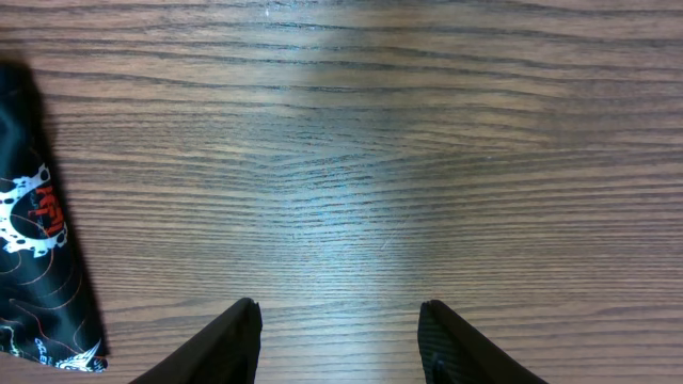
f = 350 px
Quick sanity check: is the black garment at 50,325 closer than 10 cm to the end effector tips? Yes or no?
no

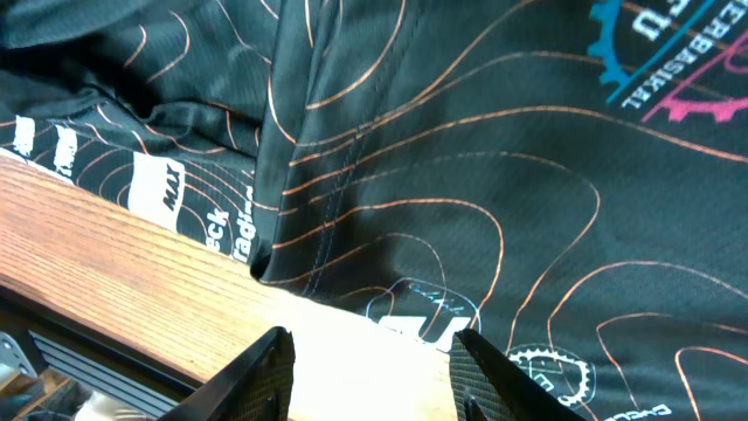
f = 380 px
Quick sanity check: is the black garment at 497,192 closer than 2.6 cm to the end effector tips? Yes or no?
no

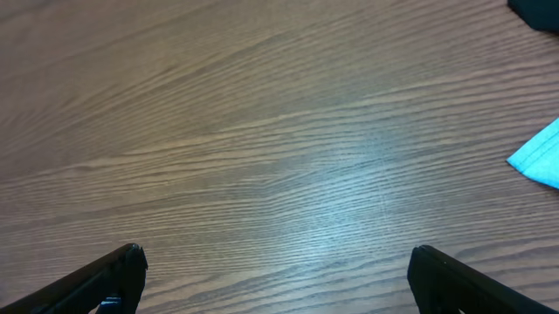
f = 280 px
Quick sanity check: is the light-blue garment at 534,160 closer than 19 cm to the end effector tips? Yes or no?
no

